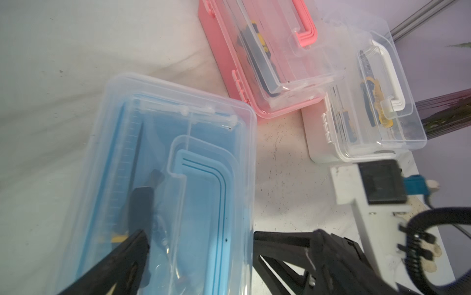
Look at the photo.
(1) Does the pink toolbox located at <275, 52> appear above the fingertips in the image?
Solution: Yes
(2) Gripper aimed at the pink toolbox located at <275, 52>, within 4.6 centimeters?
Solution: No
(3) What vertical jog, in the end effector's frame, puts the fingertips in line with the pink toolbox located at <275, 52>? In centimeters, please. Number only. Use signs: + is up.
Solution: 9.2
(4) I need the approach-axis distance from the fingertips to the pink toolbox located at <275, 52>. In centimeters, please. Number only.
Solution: 20.7
